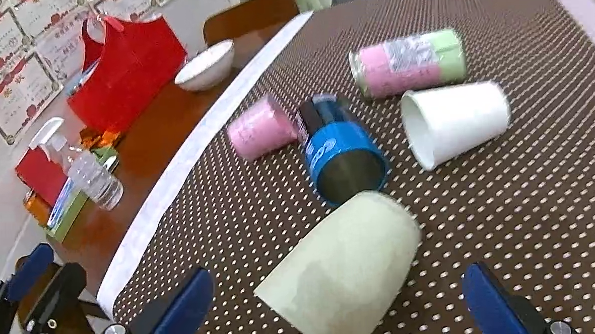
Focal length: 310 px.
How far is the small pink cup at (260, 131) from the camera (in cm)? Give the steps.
Physical span ≈ 6.3 cm
Edges: (244, 110), (275, 151)
Span in pixels = √((275 − 244)² + (151 − 110)²) = 51 px
Distance = focal length × physical span ÷ span in pixels = 310 × 6.3 ÷ 51 = 38.3 cm
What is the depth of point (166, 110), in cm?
69.6
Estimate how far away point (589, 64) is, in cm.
29.0
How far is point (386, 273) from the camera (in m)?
0.183
